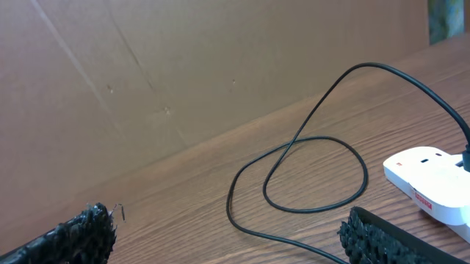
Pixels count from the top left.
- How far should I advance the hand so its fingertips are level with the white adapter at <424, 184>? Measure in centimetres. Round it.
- approximately 11 cm
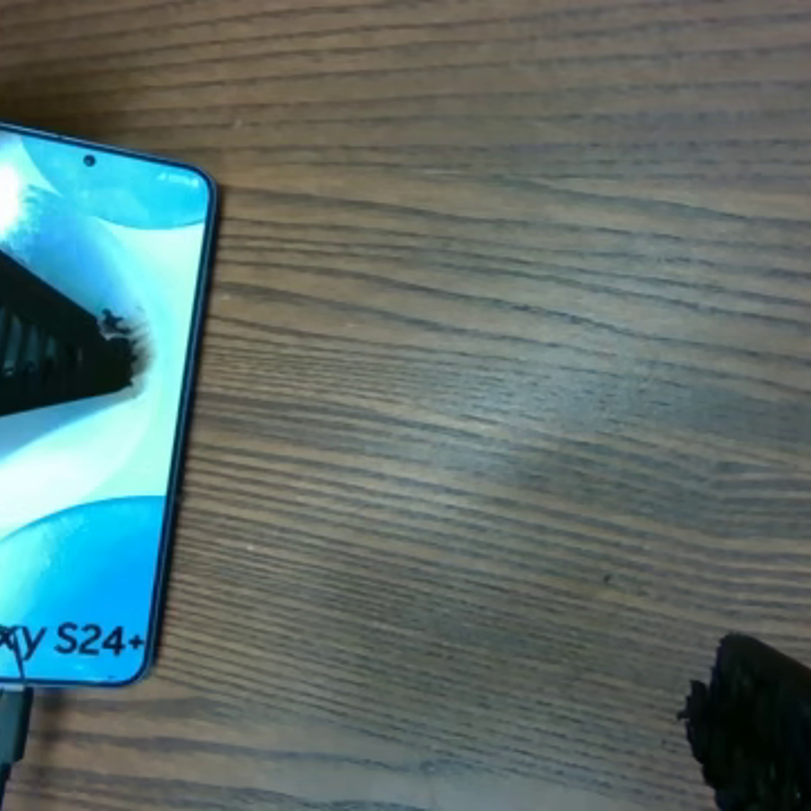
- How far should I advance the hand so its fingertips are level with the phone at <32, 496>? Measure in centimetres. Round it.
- approximately 11 cm
